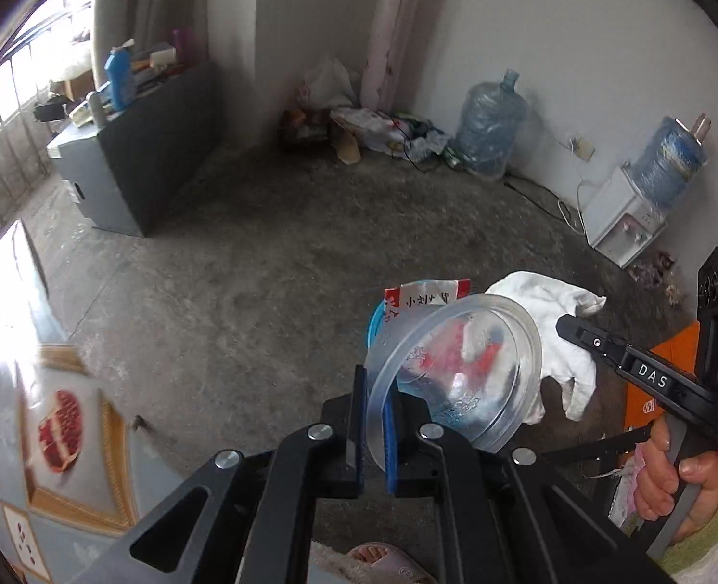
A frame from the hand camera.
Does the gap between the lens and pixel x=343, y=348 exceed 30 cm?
yes
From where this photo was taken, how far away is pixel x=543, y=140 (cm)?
102.9 cm
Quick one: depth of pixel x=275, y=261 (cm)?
75.3 cm
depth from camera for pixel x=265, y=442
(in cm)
52.0 cm
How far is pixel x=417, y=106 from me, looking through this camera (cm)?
121.7 cm
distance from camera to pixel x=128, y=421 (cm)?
47.7 cm
